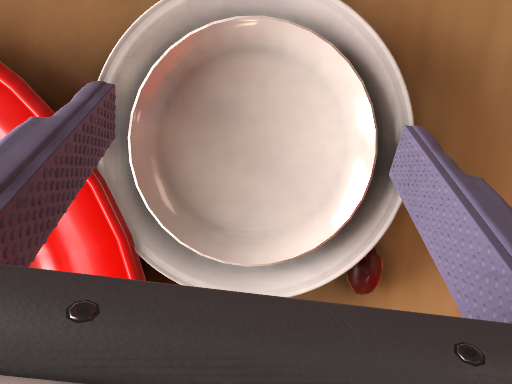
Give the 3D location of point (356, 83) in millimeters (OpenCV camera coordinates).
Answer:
(45, -48, 218)

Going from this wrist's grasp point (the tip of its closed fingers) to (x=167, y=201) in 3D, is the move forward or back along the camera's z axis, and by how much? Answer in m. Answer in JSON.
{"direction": "forward", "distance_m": 0.021}

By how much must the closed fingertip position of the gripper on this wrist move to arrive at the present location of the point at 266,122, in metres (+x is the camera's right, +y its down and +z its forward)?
(0.004, -0.007, 0.022)

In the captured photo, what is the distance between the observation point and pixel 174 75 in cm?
22.0

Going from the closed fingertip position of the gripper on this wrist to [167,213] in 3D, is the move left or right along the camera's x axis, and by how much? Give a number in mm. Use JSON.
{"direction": "left", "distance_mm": 42}

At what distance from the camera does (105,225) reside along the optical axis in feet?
0.74

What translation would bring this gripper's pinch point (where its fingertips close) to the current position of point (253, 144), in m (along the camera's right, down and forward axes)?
(-0.002, 0.003, 0.024)

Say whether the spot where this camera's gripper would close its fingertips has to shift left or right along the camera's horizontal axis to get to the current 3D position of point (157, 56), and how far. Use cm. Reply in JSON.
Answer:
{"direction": "left", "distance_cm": 4.5}

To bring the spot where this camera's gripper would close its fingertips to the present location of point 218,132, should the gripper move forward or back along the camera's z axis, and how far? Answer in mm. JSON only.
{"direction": "forward", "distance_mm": 22}

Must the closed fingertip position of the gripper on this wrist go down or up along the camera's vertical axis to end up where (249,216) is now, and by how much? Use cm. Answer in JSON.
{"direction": "down", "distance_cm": 3.7}

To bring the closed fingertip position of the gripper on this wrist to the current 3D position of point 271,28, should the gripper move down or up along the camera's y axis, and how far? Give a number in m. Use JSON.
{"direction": "up", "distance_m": 0.046}

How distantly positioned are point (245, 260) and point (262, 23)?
10.6cm

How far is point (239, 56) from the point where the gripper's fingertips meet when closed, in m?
0.04

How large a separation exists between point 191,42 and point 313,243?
10.5 centimetres

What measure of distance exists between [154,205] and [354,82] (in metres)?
0.10

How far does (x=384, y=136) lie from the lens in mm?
230

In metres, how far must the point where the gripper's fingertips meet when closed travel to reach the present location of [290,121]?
0.03

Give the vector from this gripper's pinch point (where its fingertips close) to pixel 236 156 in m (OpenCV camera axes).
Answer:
(-0.010, 0.009, 0.024)

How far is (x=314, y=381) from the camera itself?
66 mm

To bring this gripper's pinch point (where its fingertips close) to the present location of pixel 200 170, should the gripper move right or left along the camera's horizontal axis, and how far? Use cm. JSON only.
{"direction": "left", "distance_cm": 2.7}
